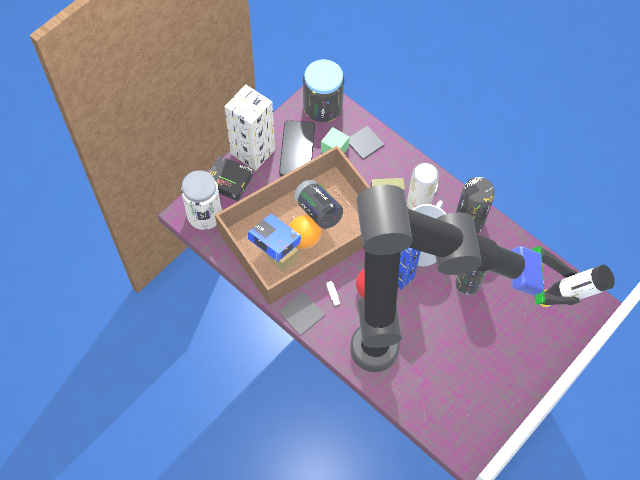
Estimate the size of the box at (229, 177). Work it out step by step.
Real size ~ 8.6 cm
Opposite edges: (211, 169), (246, 186)
Size in the image = sqrt((246 - 211)**2 + (186 - 169)**2) = 39 px
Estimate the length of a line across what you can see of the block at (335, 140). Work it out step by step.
Real size ~ 5.6 cm
Opposite edges: (322, 140), (348, 140)
Size in the image = 348 - 322 = 26 px
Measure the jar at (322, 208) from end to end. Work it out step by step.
Real size ~ 11.1 cm
Opposite edges: (299, 185), (336, 222)
Size in the image = sqrt((336 - 299)**2 + (222 - 185)**2) = 52 px
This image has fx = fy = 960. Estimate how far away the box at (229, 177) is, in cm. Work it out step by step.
Distance from the camera = focal length * real size / size in the image = 960 * 8.6 / 39 = 211.7 cm
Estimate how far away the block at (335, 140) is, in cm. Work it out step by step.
Distance from the camera = focal length * real size / size in the image = 960 * 5.6 / 26 = 206.8 cm
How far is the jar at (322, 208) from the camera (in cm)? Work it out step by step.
Distance from the camera = focal length * real size / size in the image = 960 * 11.1 / 52 = 204.9 cm
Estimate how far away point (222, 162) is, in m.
2.061
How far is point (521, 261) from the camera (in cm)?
161.9
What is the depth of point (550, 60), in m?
3.155
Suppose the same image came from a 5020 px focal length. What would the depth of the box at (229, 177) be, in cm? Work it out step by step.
Distance from the camera = focal length * real size / size in the image = 5020 * 8.6 / 39 = 1107.0 cm
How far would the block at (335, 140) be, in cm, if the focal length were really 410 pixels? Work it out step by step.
Distance from the camera = focal length * real size / size in the image = 410 * 5.6 / 26 = 88.3 cm
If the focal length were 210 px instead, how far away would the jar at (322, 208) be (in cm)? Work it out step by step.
Distance from the camera = focal length * real size / size in the image = 210 * 11.1 / 52 = 44.8 cm
